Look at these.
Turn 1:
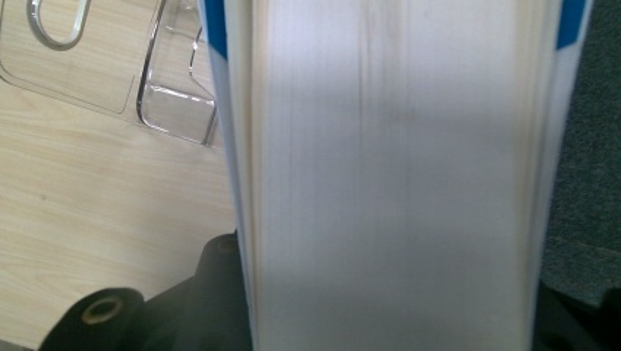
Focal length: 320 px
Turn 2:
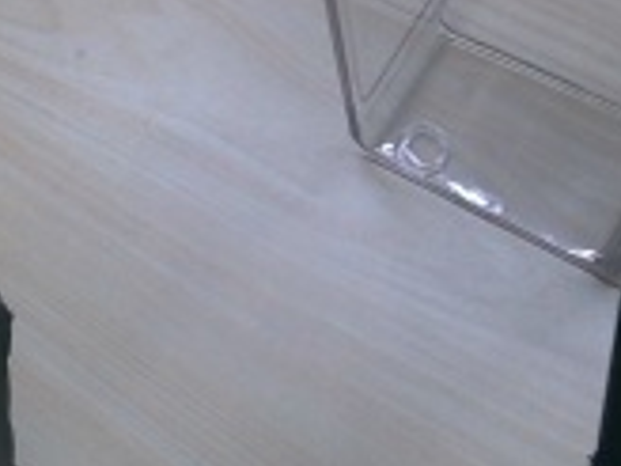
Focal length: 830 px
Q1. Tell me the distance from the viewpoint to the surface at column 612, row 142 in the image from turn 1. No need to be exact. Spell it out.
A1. nine hundred one millimetres

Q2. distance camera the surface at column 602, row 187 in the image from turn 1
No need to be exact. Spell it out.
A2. nine hundred three millimetres

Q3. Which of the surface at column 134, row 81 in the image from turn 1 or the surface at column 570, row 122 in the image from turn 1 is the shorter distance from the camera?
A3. the surface at column 134, row 81 in the image from turn 1

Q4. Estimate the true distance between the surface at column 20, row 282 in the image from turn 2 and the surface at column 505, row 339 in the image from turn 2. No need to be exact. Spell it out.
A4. one hundred fifty millimetres

